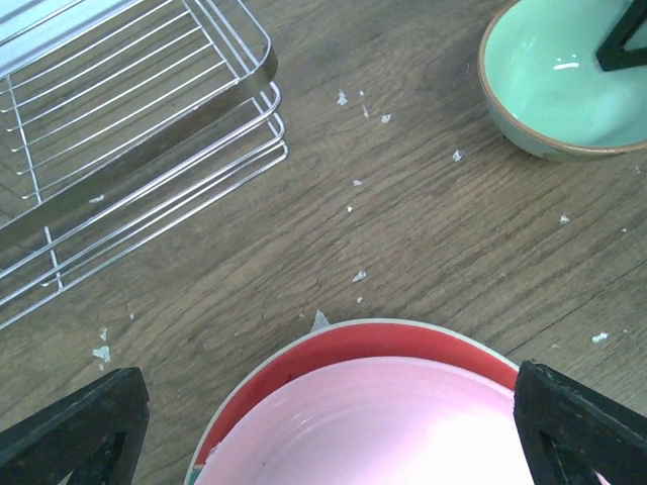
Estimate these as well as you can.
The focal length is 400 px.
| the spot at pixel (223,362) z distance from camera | 26.8 cm |
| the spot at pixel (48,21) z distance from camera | 42.4 cm |
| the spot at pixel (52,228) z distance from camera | 34.6 cm |
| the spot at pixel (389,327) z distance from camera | 21.9 cm |
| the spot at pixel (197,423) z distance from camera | 25.6 cm |
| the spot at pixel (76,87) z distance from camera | 41.7 cm |
